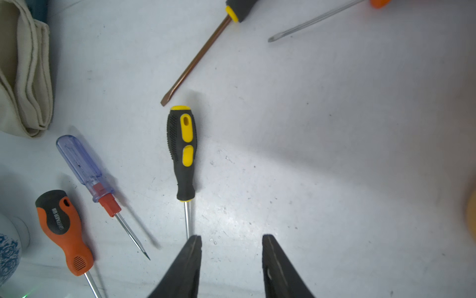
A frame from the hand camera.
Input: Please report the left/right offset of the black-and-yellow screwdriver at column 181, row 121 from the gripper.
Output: Roughly 0.04 meters to the left.
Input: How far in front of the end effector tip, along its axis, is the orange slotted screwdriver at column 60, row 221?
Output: The orange slotted screwdriver at column 60, row 221 is 0.07 meters ahead.
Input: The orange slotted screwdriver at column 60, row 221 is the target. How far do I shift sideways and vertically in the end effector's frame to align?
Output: Go 0.20 meters to the left and 0.07 meters down.
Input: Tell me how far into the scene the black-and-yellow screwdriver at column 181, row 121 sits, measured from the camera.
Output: Its depth is about 0.14 meters.
